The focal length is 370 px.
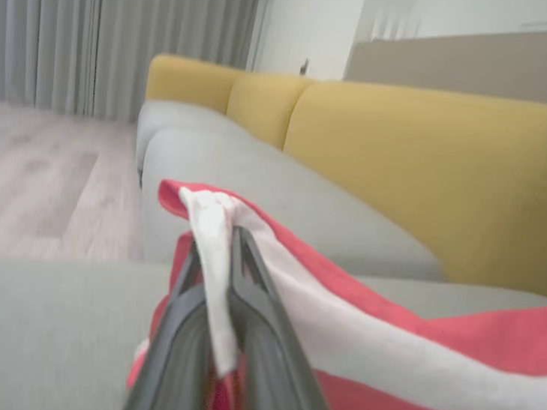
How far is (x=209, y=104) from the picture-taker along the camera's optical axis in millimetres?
2750

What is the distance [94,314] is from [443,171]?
2.707 ft

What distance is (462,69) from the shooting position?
1292 mm

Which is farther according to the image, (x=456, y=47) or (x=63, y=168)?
(x=63, y=168)

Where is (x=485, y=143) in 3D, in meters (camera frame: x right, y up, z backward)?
(0.434, 0.127, -0.820)

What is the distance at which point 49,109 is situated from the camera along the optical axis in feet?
10.257

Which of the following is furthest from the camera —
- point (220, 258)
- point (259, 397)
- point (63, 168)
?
point (63, 168)

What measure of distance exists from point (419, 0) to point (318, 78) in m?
0.609

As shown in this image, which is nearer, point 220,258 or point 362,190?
point 220,258

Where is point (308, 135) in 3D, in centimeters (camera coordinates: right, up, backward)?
(13.6, 28.3, -153.0)

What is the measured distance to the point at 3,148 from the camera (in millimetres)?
1795

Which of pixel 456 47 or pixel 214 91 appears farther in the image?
pixel 214 91

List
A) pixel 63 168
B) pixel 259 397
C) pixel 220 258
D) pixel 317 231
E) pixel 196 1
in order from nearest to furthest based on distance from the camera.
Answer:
pixel 259 397 → pixel 220 258 → pixel 317 231 → pixel 63 168 → pixel 196 1

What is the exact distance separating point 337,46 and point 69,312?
2.055m

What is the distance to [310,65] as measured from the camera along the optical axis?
7.647 ft

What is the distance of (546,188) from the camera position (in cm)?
73.5

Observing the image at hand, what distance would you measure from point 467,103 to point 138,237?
41.24 inches

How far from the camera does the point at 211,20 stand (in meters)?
3.407

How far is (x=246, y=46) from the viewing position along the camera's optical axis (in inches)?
142.03

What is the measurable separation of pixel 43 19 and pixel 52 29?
4.11 inches

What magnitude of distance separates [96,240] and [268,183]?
2.171 feet

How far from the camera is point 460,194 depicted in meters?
0.850

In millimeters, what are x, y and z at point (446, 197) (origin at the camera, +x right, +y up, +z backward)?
(384, 16, -879)
